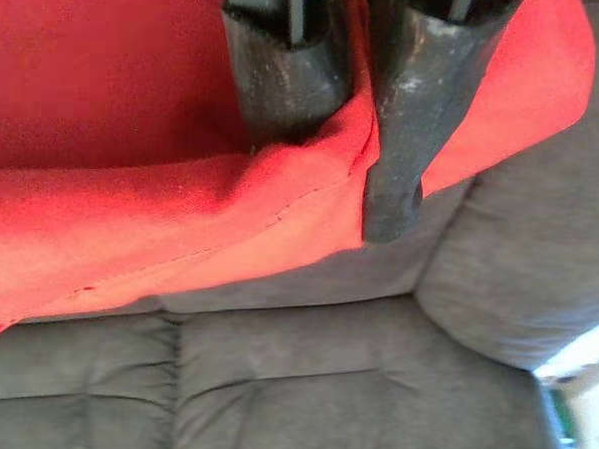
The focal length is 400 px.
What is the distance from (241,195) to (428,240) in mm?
575

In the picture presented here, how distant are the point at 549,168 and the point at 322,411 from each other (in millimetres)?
500

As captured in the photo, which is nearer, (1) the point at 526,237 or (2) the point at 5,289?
(2) the point at 5,289

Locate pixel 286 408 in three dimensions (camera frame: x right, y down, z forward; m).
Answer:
(-0.022, 0.313, 0.664)

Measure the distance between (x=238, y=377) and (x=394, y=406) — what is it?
27.4 cm

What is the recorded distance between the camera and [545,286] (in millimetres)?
509

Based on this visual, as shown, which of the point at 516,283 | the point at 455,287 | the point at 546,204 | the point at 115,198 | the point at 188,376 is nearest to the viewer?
the point at 115,198

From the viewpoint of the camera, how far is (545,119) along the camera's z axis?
91mm

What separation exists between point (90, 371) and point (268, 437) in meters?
0.346

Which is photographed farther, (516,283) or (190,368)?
(190,368)

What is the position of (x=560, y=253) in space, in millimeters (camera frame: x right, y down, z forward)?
(307, 34, 460)

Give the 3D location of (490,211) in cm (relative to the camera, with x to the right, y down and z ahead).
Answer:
(23.7, -1.6, 48.8)

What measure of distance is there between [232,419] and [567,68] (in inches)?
28.28

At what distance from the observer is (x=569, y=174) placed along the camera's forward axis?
39.5cm

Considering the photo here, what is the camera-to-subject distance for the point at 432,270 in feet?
2.128

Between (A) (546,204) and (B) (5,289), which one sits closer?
(B) (5,289)

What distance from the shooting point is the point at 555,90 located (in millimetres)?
84

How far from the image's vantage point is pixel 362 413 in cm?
65.3

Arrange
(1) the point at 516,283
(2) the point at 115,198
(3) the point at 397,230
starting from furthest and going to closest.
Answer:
(1) the point at 516,283 > (3) the point at 397,230 > (2) the point at 115,198

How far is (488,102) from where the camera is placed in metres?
0.083

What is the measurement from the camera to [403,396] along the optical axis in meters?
0.660

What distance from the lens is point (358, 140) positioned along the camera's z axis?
0.060 m
